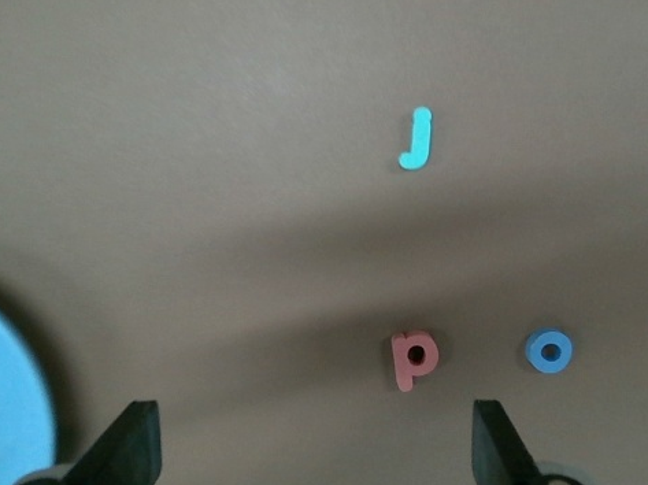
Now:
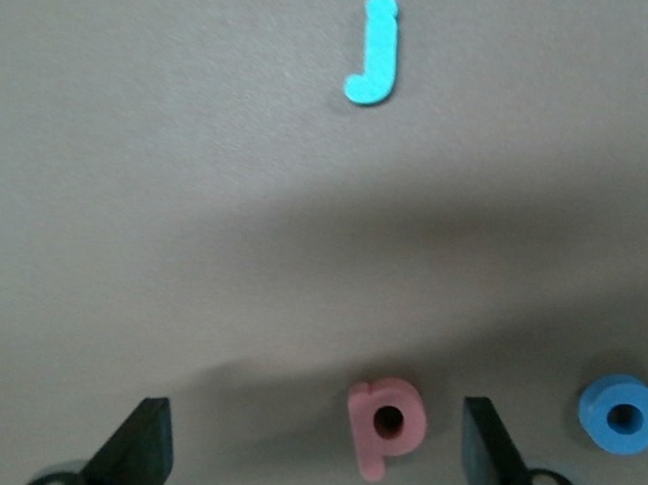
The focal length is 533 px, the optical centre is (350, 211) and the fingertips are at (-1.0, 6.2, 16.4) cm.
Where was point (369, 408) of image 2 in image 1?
[404, 347]
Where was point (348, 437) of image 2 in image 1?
[388, 363]
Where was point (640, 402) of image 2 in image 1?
[559, 342]
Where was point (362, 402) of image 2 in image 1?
[400, 343]
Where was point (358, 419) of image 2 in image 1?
[397, 354]
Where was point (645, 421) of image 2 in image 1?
[562, 353]
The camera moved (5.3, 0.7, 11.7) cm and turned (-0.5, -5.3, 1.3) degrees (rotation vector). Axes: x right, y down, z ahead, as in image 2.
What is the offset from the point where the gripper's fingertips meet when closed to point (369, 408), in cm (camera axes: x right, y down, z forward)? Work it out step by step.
Match in image 1: (404, 347)
Lens distortion: small
Without the rotation = (404, 347) rotated by (0.5, 5.3, -1.3) degrees = (457, 342)
Shift in x = 457 - 369 = 88 px
Pixels from centre = 457 - 350 = 107 px
Depth = (focal length * move right - pixels from centre * move ahead) / shift = (533 * 5.3 - 107 * 11.7) / 88 = (2824.9 - 1251.9) / 88 = 1573 / 88 = 17.9 cm
Right of the camera = (x - centre x) * depth / focal length = (369 - 350) * 17.9 / 533 = 0.6 cm
Down from the camera = (y - centre y) * depth / focal length = (408 - 211) * 17.9 / 533 = 6.6 cm
From the fingertips = (right, down, depth) - fingertips = (0.6, 6.6, 17.9) - (-1.0, 6.2, 16.4) = (1.6, 0.4, 1.5) cm
Between the fingers? maybe
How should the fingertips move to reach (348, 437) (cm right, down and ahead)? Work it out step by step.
Match in image 1: (388, 363)
Lens distortion: small
Without the rotation = (388, 363) rotated by (0.5, 5.3, -1.3) degrees = (441, 358)
Shift in x = 441 - 348 = 93 px
Pixels from centre = 441 - 350 = 91 px
Depth = (focal length * move right - pixels from centre * move ahead) / shift = (533 * 5.3 - 91 * 11.7) / 93 = (2824.9 - 1064.7) / 93 = 1760.2 / 93 = 18.9 cm
Right of the camera = (x - centre x) * depth / focal length = (348 - 350) * 18.9 / 533 = -0.1 cm
Down from the camera = (y - centre y) * depth / focal length = (437 - 211) * 18.9 / 533 = 8.0 cm
From the fingertips = (right, down, depth) - fingertips = (-0.1, 8.0, 18.9) - (-1.0, 6.2, 16.4) = (0.9, 1.8, 2.5) cm
Between the fingers? no
